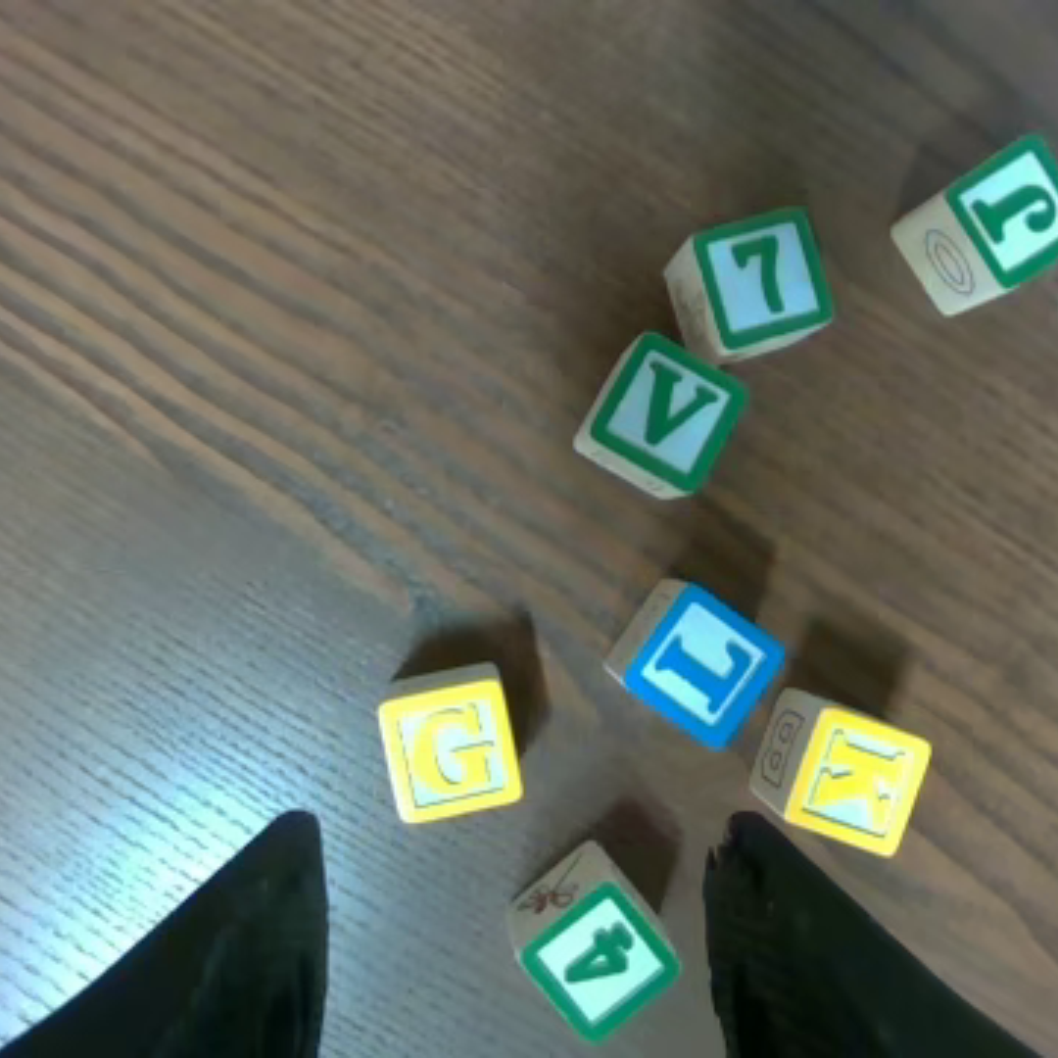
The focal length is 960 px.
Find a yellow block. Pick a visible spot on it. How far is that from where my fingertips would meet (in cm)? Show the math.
Where the fingertips would meet: at (499, 867), depth ≈ 9.5 cm
Yellow block: at (865, 759), depth ≈ 23.2 cm
Ahead = object depth - fingertip depth = 23.2 - 9.5 = 13.7 cm
Right of the fingertips ≈ 8.8 cm
Down from the fingertips ≈ 2.2 cm
Straight-line distance = sqrt(ahead^2 + right^2 + down^2) = sqrt(13.7^2 + 8.8^2 + 2.2^2) = 16.4 cm
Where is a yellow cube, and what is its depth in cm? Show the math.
Pixel: (454, 765)
Edges: (434, 677), (463, 812)
Span in pixels = sqrt((463 - 434)^2 + (812 - 677)^2) = 138 px
True span ≈ 3.3 cm
Distance = focal length * true span / span in pixels = 960 * 3.3 / 138 = 23.0 cm
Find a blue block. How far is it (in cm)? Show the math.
Pixel: (709, 662)
Edges: (652, 631), (756, 703)
Span in pixels = sqrt((756 - 652)^2 + (703 - 631)^2) = 126 px
True span ≈ 3.1 cm
Distance = focal length * true span / span in pixels = 960 * 3.1 / 126 = 23.6 cm
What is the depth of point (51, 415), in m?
0.25
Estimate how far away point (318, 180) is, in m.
0.26
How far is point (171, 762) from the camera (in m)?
0.25
